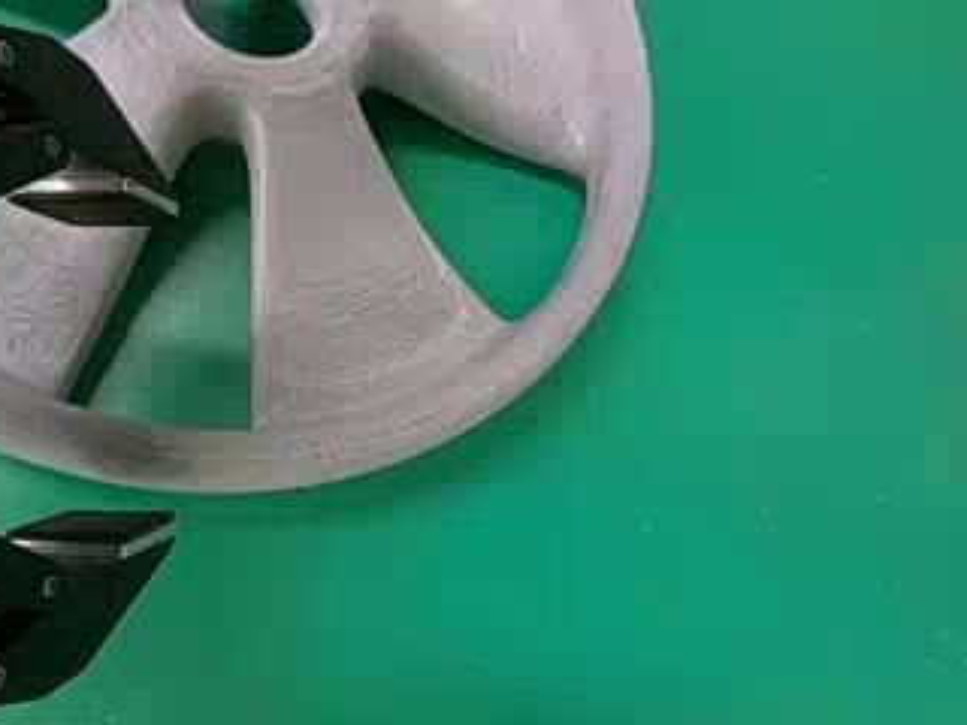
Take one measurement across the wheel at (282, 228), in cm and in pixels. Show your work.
Physical size ~ 12.7 cm
Endpoints: (282, 58), (282, 487)
Apparent size = 487 - 58 = 429 px
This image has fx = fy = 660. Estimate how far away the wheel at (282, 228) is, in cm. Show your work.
Depth = focal length * physical size / apparent size = 660 * 12.7 / 429 = 19.5 cm
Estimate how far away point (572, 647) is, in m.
0.24
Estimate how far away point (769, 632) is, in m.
0.27
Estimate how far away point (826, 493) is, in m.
0.29
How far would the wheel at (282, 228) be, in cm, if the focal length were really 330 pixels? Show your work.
Depth = focal length * physical size / apparent size = 330 * 12.7 / 429 = 9.8 cm
